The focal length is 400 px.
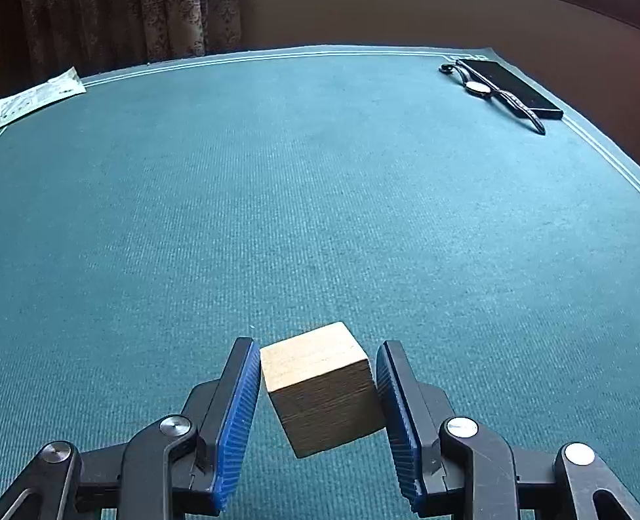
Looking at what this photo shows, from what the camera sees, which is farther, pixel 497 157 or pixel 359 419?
pixel 497 157

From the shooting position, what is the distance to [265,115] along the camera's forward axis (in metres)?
0.367

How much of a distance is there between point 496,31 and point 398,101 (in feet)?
1.453

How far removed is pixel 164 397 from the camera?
17.4 centimetres

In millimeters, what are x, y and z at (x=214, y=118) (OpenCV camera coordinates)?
(-103, -137, 365)

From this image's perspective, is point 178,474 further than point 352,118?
No

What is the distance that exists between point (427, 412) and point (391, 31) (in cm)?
82.4

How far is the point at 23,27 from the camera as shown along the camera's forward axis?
77.8cm

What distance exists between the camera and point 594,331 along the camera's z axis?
0.656 feet

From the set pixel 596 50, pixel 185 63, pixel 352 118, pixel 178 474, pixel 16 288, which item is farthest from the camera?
pixel 596 50

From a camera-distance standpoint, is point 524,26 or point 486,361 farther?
point 524,26

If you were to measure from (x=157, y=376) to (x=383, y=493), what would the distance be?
0.119 metres

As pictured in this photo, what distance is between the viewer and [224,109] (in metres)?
0.378

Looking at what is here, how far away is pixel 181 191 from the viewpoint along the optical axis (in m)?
0.283

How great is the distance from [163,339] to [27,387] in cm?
8.5

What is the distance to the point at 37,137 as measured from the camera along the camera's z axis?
0.355 m

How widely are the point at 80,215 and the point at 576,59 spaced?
2.713 ft

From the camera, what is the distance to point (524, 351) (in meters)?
0.193

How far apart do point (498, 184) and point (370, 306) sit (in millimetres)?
167

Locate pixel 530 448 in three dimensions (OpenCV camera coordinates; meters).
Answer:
(0.098, 0.089, 0.156)

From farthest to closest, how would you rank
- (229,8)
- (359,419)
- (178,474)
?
1. (229,8)
2. (359,419)
3. (178,474)

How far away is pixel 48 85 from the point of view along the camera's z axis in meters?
0.445

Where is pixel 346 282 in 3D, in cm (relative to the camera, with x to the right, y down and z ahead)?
(1.5, 1.3, 22.7)
